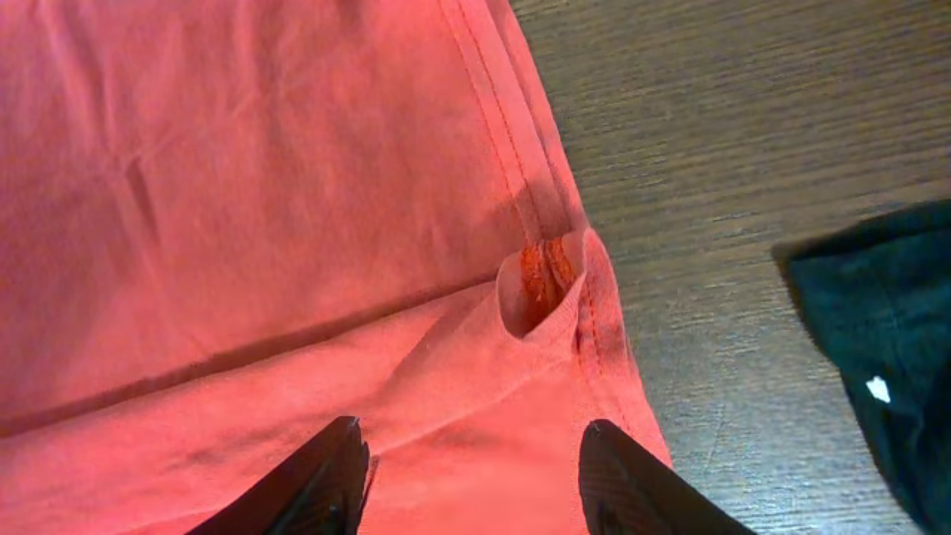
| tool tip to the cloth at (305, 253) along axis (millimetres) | 94 |
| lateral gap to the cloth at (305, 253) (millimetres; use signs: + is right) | -63 |
